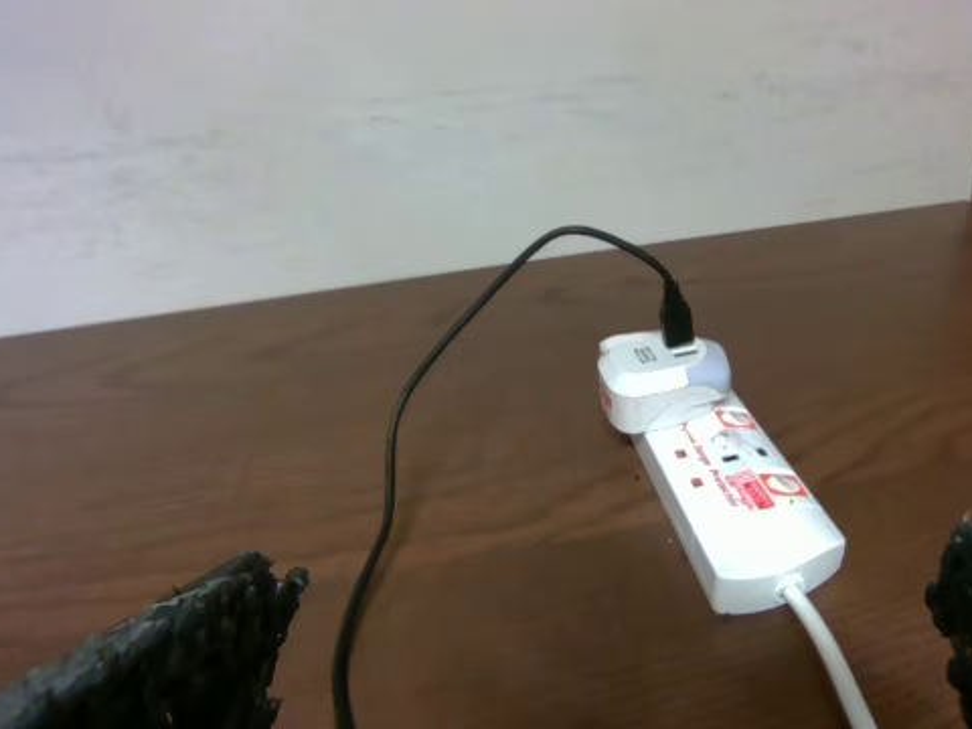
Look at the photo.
How far is the white adapter at [663, 383] from my fingertips (millimeters)? Reply in plain English.
The fingertips are 251 mm from the white adapter at [663, 383].
